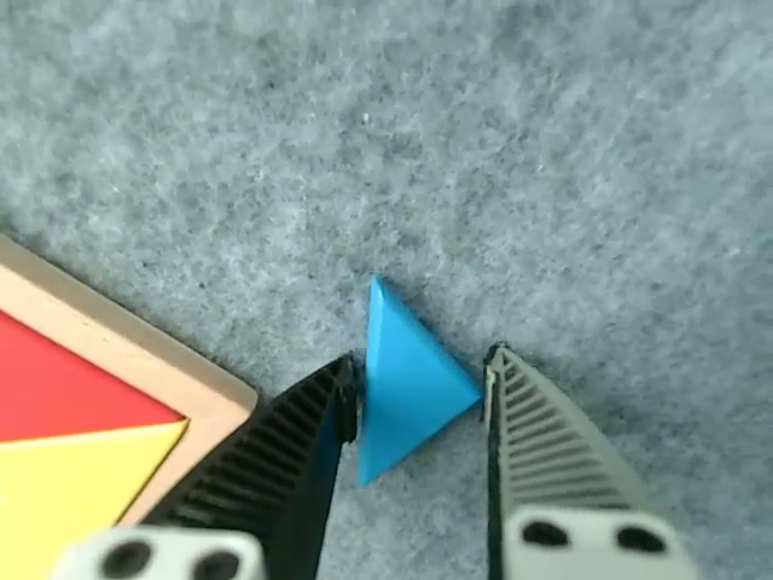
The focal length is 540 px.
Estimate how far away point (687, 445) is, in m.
0.127
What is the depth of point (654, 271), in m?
0.111
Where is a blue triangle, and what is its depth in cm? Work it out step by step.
Location: (405, 393)
Edges: (366, 380), (478, 389)
Apparent span = √((478 − 366)² + (389 − 380)²) = 112 px
Actual span ≈ 2.4 cm
Depth = focal length × actual span ÷ apparent span = 540 × 2.4 ÷ 112 = 11.6 cm
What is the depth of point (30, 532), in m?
0.136
